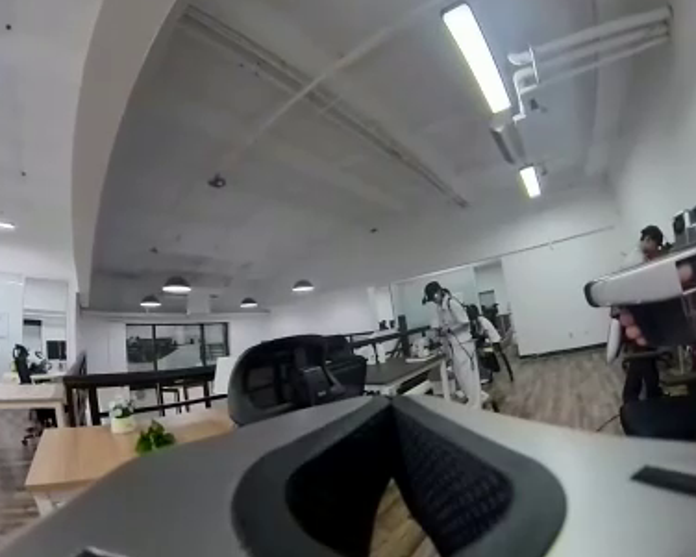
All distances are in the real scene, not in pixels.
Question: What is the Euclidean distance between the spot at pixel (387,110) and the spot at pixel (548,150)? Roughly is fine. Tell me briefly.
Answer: It's about 8 feet.

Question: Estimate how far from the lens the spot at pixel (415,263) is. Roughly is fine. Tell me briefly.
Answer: 18 feet, roughly.

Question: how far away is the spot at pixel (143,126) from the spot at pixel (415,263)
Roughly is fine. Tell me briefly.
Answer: 16 feet

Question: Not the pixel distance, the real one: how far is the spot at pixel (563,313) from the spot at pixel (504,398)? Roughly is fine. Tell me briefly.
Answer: About 8 feet, straight-line.

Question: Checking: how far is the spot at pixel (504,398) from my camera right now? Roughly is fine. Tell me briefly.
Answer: Its depth is about 10 feet.

